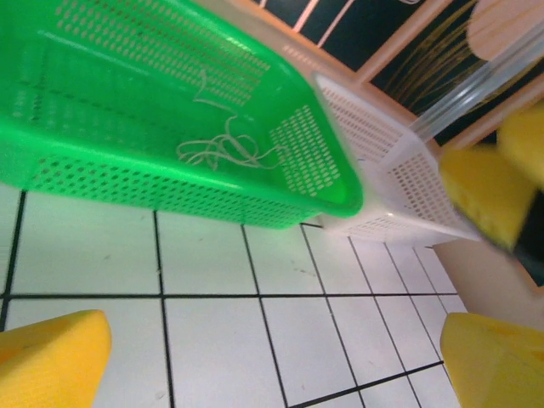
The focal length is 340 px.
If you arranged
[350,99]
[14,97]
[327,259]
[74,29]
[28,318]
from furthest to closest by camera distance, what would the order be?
1. [350,99]
2. [327,259]
3. [74,29]
4. [14,97]
5. [28,318]

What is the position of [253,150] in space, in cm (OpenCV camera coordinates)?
(-2.3, -7.6, 46.0)

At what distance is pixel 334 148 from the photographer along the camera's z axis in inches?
16.23

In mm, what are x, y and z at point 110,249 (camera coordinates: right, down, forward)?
(-125, 34, 261)

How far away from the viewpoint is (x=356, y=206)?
1.160 ft

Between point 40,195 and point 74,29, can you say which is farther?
point 74,29

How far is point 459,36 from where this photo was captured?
0.631m

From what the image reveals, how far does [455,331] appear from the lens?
0.088 metres

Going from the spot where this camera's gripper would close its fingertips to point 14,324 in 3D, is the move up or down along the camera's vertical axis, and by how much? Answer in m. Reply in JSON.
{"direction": "down", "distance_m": 0.036}

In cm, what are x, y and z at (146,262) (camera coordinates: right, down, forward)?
(-10.1, 4.6, 27.5)

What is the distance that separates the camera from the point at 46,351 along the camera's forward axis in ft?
0.227

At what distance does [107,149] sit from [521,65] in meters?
0.819

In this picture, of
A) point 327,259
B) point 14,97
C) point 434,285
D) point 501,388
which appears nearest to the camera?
point 501,388

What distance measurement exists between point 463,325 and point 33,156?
23.4 cm

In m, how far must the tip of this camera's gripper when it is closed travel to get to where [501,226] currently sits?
0.160

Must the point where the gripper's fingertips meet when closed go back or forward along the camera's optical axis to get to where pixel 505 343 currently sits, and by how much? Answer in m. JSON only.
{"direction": "back", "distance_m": 0.022}

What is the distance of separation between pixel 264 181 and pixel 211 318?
205mm

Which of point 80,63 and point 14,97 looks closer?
point 14,97

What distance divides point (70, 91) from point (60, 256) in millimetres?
172

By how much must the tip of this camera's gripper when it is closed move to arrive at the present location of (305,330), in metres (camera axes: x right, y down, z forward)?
(0.034, 0.093, 0.248)

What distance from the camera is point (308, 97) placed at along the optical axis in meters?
0.461

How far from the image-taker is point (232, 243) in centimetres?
34.6

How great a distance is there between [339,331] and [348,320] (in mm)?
26

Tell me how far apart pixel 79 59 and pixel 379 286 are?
464 mm

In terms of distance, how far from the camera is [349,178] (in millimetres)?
386

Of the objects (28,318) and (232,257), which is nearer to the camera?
(28,318)

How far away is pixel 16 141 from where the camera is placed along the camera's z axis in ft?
0.548
